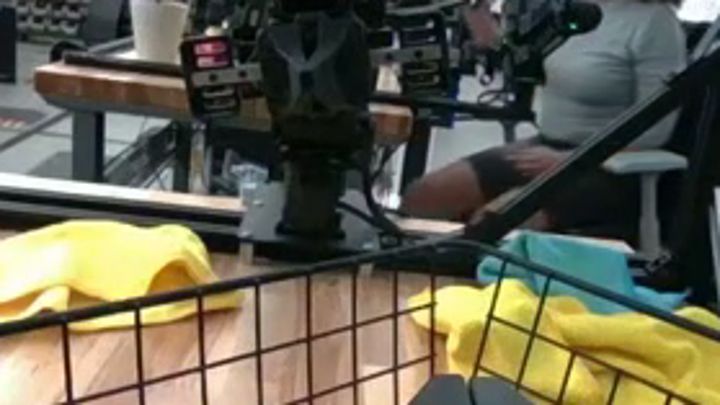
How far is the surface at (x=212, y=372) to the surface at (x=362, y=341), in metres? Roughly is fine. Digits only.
0.13
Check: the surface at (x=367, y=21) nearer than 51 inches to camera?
Yes
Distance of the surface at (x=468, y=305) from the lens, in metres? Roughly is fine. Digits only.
0.58
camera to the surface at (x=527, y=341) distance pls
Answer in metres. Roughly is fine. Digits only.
0.55
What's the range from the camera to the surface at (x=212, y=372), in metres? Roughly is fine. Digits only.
0.54
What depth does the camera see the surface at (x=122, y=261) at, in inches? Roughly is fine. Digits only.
25
